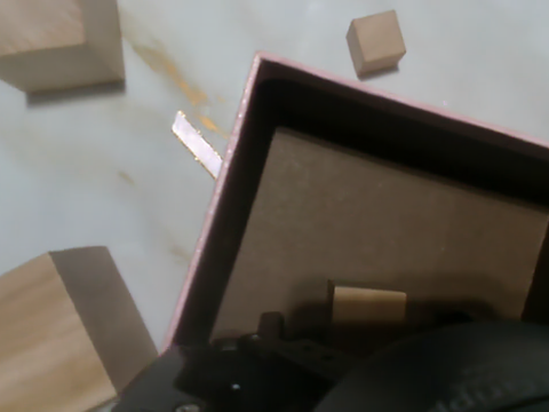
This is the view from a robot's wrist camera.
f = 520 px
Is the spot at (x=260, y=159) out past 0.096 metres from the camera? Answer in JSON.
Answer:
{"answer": true}
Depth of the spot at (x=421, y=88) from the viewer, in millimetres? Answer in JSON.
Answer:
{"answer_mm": 244}
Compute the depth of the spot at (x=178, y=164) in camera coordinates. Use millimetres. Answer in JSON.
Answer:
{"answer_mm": 246}
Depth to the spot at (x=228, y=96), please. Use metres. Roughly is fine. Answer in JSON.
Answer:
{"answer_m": 0.25}
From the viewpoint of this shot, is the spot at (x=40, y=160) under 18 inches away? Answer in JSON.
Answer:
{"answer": true}
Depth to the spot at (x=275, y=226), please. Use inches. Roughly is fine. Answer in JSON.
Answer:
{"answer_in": 9}
